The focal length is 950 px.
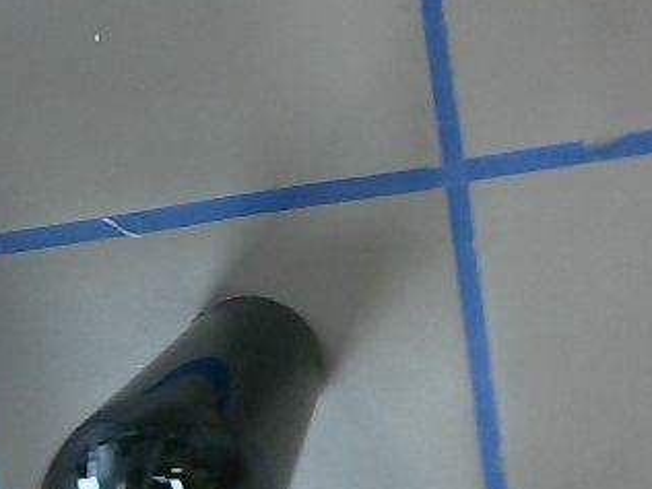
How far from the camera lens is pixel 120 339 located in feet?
1.451

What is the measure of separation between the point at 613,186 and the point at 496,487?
144 mm

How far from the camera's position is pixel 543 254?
411 millimetres

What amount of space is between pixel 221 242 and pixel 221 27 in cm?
9.5

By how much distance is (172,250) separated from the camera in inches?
16.95

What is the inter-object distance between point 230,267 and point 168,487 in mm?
183

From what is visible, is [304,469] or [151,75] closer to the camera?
[151,75]

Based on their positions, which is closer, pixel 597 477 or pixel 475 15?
pixel 475 15

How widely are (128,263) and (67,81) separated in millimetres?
86

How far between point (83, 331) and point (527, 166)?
0.214 metres

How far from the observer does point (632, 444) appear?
423mm

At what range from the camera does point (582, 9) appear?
38.8 cm

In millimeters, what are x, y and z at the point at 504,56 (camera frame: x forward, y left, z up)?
(396, -75, 79)

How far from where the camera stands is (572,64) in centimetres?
39.3

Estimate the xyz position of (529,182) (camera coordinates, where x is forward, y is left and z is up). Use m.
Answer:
(0.405, -0.086, 0.026)

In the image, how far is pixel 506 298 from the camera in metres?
0.416

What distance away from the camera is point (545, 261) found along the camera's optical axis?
41.1cm

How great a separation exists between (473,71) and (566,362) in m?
0.133

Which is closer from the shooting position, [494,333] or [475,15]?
[475,15]

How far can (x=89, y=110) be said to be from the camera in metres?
0.422

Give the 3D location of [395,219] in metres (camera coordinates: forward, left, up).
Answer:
(0.415, -0.030, 0.011)
